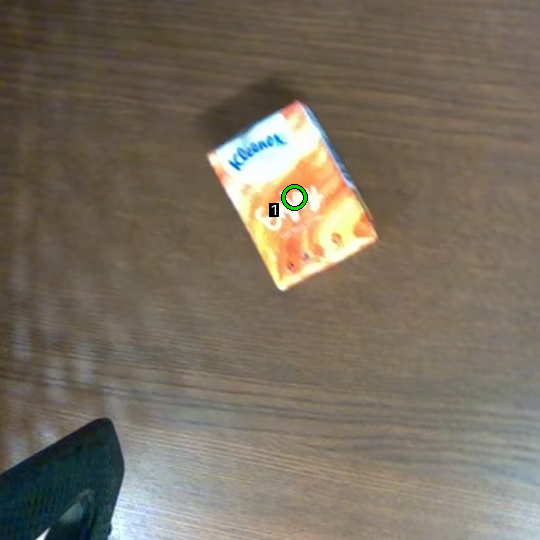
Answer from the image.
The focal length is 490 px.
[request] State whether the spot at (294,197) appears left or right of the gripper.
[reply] My answer: left.
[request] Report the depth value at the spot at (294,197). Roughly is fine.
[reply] It's 23 centimeters away.
